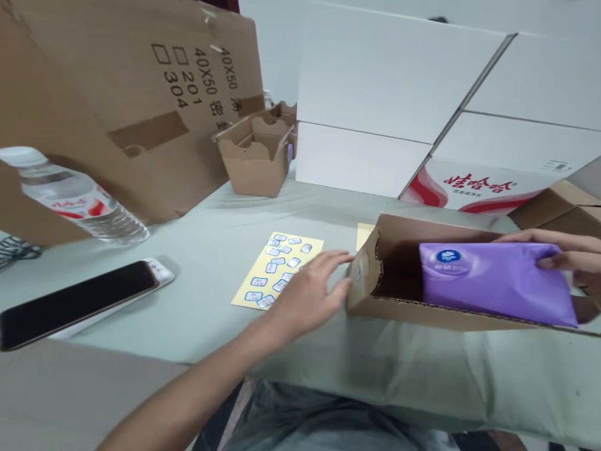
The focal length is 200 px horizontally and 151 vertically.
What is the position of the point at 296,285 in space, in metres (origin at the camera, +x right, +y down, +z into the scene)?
(-0.003, 0.086, 0.215)

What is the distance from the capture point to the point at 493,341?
0.29 metres

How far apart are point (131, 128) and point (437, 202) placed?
746 millimetres

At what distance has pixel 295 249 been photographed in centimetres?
43.7

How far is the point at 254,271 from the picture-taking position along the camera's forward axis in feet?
1.27

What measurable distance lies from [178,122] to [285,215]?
1.059ft

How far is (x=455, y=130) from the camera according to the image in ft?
1.32

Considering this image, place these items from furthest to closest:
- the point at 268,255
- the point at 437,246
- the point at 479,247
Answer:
the point at 268,255 > the point at 437,246 > the point at 479,247

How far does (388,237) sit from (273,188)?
0.38m

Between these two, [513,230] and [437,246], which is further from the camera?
[513,230]

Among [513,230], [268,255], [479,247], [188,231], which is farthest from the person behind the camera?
[513,230]

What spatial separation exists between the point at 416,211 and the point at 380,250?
369 mm

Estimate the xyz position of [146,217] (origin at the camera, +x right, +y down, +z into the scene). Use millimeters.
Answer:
(-314, -21, 451)

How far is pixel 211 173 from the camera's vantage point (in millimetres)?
550

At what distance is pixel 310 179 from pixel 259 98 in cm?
38.0

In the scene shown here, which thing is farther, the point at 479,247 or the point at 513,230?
the point at 513,230

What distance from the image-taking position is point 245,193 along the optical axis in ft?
1.85

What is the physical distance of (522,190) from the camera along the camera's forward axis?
0.48 meters

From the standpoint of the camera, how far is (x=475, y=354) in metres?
0.28

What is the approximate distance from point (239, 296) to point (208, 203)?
32.7 centimetres

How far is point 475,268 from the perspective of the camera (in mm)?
187

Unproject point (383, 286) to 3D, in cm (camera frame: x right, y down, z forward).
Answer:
(14.0, 13.4, 31.6)
